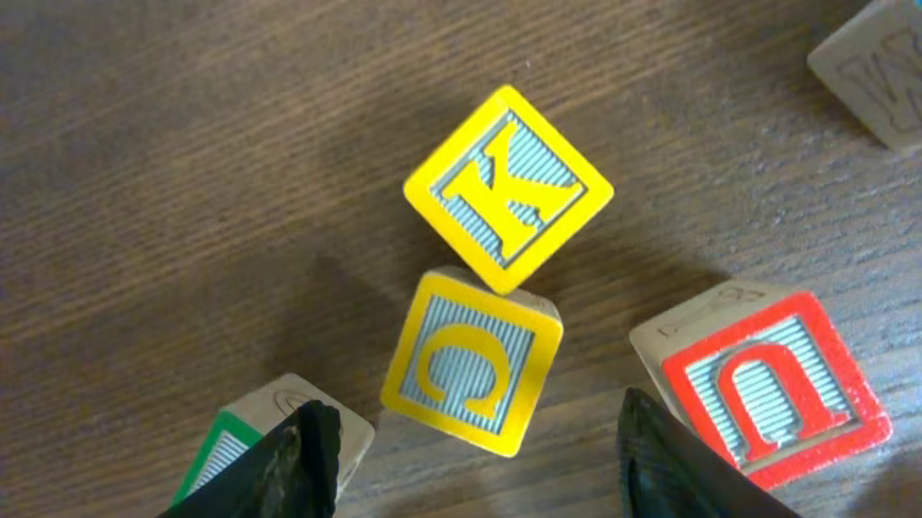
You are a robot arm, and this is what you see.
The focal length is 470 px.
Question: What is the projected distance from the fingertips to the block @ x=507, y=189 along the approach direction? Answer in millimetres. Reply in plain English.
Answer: I'd say 17 millimetres.

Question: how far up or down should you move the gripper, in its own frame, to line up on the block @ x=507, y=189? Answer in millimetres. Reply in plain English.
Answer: Approximately 44 millimetres up.

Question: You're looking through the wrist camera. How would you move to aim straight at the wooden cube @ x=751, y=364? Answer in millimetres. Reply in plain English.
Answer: Slide 55 millimetres right and 17 millimetres up.

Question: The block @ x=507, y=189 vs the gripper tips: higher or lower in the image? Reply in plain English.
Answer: In the image, the block @ x=507, y=189 appears higher than the gripper tips.

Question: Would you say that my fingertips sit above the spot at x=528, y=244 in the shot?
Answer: No.

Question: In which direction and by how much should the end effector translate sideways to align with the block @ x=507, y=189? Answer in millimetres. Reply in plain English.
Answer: 10 millimetres right to line up with the block @ x=507, y=189.

